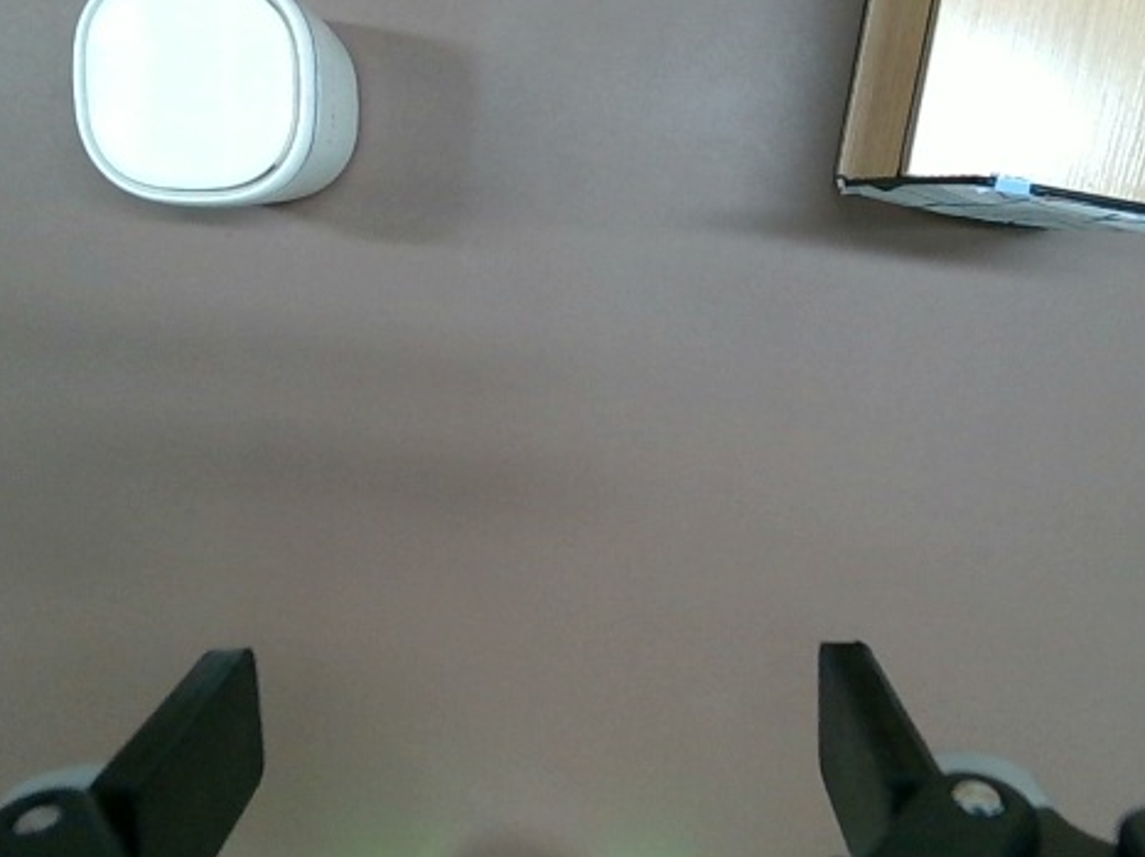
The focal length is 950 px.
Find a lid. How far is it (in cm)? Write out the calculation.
Pixel: (190, 94)
Edges: (77, 78), (298, 78)
Apparent span = 298 - 77 = 221 px
Physical span ≈ 12.3 cm
Depth = focal length × physical span / apparent span = 950 × 12.3 / 221 = 52.9 cm
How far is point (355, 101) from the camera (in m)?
0.632
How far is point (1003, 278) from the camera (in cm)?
67.0
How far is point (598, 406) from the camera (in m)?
0.683
